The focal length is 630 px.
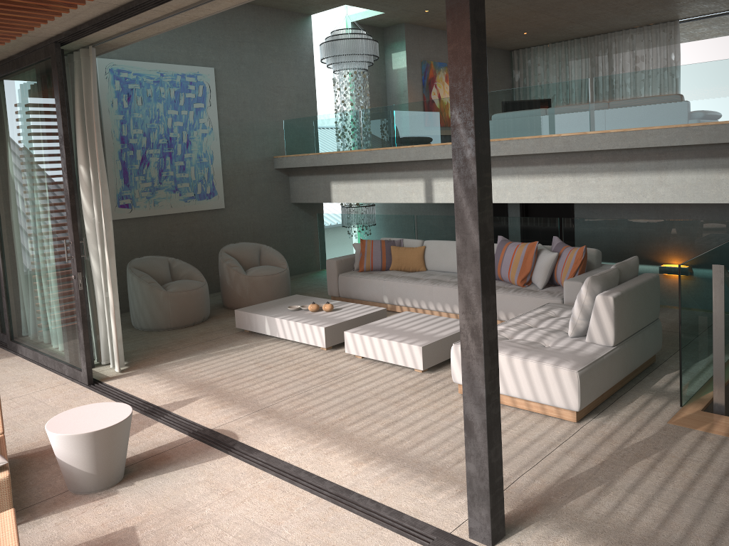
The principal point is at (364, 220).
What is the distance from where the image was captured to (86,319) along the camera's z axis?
5.39m

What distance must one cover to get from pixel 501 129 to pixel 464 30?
193 inches

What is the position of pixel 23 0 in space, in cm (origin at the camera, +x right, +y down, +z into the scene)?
(-186, -120, 342)

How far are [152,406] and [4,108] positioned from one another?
11.1ft

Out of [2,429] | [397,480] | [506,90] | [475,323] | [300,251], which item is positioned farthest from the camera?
[300,251]

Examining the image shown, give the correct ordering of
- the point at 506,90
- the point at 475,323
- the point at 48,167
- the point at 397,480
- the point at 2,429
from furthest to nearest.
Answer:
the point at 506,90, the point at 48,167, the point at 2,429, the point at 397,480, the point at 475,323

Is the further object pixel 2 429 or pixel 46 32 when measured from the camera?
pixel 46 32

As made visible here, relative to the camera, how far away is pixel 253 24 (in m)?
9.67

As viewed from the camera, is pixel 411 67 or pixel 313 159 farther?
pixel 411 67

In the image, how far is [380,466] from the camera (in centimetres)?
368

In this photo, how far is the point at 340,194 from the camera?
9.49m

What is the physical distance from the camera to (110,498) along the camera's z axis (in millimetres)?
3524

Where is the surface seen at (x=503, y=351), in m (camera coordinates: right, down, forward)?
(0.98, 0.92, 4.42)

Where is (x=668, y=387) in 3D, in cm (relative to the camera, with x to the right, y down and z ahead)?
(225, 123, 464)

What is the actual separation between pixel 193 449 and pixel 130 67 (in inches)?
226

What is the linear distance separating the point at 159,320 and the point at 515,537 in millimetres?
5205

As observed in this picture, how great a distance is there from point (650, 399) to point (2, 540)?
396 centimetres

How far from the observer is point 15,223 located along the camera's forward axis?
20.6 ft

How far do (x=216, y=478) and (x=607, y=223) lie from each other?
17.6ft

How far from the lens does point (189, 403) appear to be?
16.0 ft

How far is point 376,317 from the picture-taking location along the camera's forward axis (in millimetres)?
6488

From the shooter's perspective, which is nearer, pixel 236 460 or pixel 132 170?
pixel 236 460

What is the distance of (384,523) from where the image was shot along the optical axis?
3093 mm
